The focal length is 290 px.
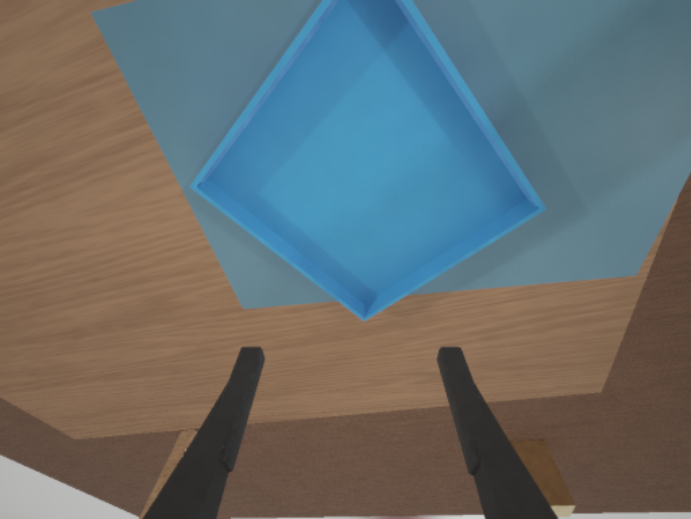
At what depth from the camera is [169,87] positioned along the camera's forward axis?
223 millimetres

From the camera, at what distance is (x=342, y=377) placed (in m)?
0.44

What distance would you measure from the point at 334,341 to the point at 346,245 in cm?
15.9

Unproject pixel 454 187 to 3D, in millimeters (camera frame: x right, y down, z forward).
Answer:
(97, -64, 254)

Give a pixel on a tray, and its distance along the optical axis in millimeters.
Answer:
[367,158], 244 millimeters

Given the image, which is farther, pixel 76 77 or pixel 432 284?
pixel 432 284

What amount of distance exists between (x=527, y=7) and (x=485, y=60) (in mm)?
34

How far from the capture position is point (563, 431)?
6.933 feet

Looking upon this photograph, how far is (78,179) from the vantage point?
0.893 ft

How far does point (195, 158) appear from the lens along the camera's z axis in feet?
0.83

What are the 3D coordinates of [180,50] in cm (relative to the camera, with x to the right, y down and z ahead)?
(-12.1, -15.3, 20.9)

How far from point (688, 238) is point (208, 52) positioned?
1.77 meters

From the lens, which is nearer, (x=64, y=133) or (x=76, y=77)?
(x=76, y=77)

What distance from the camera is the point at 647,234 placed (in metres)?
0.27

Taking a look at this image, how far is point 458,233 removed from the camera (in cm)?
28.0

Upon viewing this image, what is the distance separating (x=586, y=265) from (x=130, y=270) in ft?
1.66

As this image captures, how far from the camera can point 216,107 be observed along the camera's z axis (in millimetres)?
230

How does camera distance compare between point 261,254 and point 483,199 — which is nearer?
point 483,199
